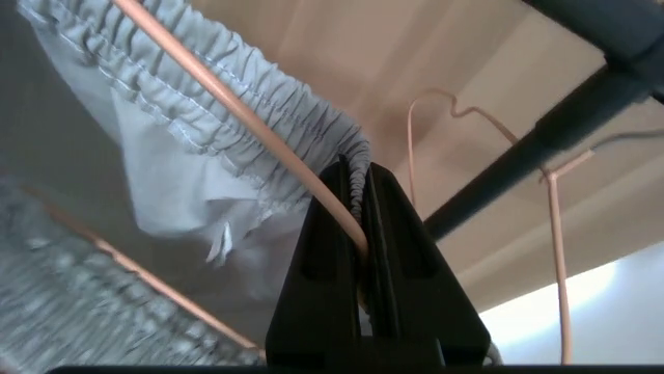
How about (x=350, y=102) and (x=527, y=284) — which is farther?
(x=527, y=284)

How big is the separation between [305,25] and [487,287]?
2.941 feet

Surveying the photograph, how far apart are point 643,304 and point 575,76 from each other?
0.549 metres

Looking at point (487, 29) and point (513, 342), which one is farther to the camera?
point (513, 342)

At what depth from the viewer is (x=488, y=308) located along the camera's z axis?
3.391 feet

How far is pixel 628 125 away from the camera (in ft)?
1.899

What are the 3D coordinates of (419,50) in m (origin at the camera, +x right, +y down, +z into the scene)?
(0.128, -0.197, 0.481)

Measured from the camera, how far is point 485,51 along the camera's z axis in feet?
1.603

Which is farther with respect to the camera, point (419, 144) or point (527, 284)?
point (527, 284)

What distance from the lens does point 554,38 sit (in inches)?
18.89

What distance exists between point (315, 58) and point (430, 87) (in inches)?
7.29

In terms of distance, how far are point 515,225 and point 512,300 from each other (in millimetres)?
297

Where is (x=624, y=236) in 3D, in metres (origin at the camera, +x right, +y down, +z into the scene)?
(0.641, 0.107, 0.724)

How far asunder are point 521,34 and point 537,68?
2.86 inches

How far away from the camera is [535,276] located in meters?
0.899

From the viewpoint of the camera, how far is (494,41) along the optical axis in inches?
18.79

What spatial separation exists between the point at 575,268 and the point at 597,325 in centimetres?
13.4

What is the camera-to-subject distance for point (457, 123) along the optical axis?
1.912 feet

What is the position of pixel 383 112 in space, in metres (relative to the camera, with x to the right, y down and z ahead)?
(0.088, -0.125, 0.563)

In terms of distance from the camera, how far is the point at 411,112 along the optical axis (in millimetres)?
561

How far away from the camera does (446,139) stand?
0.610 m
